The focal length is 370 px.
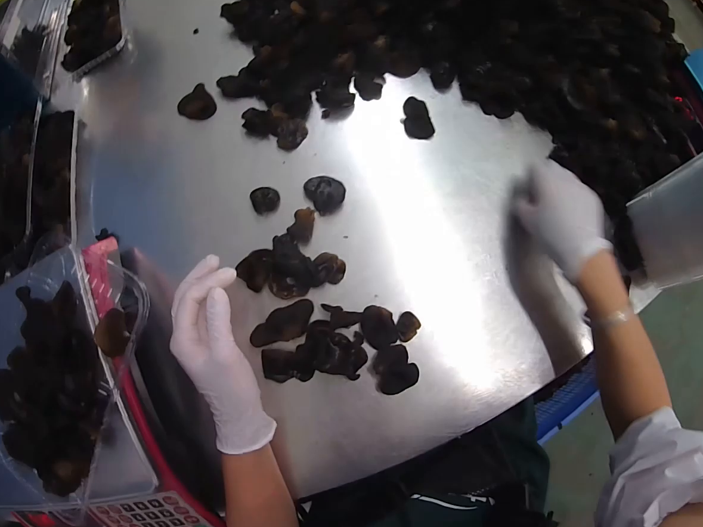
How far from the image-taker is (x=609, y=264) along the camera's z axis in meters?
0.280

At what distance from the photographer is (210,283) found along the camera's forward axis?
0.274m

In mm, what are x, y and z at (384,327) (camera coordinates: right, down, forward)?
(31, 59, 336)

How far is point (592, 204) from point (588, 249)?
5.5 cm

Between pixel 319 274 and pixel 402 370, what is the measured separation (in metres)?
0.119

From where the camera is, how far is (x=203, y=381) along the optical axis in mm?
259

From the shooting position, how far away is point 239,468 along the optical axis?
26.6 centimetres

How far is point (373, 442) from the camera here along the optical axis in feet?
1.082

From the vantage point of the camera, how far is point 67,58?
374 millimetres

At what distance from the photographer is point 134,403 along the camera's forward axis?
25.0 cm

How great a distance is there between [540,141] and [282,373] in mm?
402

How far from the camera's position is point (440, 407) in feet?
1.113

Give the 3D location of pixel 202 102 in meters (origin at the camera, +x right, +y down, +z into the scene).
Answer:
(-0.172, -0.185, 0.370)

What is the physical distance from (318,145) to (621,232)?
1.304 ft

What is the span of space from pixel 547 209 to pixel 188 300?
330 millimetres

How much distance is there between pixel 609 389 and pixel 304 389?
1.024 ft

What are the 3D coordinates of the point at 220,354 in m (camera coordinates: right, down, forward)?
(-0.097, 0.069, 0.257)

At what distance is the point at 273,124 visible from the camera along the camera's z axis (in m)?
0.363
